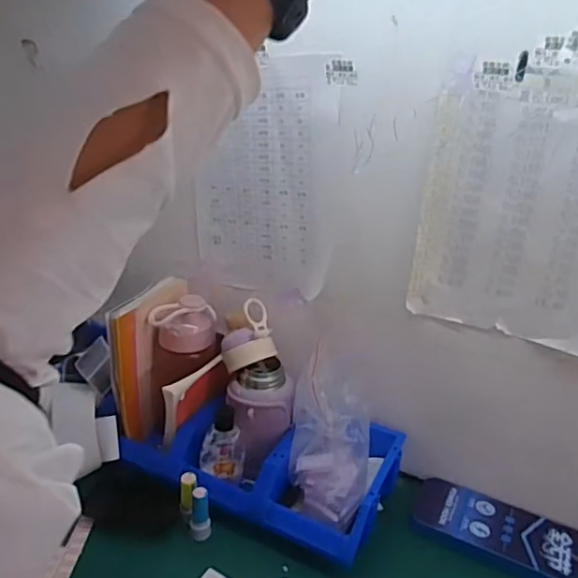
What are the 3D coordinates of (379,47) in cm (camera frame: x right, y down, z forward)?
(9.8, -26.1, 59.6)

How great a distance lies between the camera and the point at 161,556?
24.25 inches

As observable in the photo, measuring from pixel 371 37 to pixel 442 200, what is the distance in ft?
0.63

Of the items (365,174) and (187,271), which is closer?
(365,174)

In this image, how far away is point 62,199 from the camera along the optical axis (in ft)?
0.66

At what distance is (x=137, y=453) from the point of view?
2.353ft

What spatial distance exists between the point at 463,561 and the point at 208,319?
41.9 centimetres

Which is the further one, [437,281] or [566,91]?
[437,281]

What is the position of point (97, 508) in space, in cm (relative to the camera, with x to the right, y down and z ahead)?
(-22.7, 25.9, 66.6)

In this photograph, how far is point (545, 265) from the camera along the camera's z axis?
1.919ft

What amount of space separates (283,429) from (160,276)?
0.28 meters

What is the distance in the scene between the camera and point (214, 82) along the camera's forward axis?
22.7 centimetres

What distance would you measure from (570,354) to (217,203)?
0.46m

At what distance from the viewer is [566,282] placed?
580mm

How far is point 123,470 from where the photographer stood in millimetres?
699

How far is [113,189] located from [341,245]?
514mm

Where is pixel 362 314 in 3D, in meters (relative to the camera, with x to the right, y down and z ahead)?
(0.094, 0.032, 0.723)

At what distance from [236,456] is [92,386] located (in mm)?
212

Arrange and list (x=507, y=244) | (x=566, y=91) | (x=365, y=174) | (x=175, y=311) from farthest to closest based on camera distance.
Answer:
1. (x=175, y=311)
2. (x=365, y=174)
3. (x=507, y=244)
4. (x=566, y=91)

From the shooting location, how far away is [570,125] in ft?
1.77

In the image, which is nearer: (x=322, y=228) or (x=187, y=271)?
(x=322, y=228)

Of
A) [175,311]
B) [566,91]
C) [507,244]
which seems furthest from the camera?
[175,311]

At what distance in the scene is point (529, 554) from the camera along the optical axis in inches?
24.78
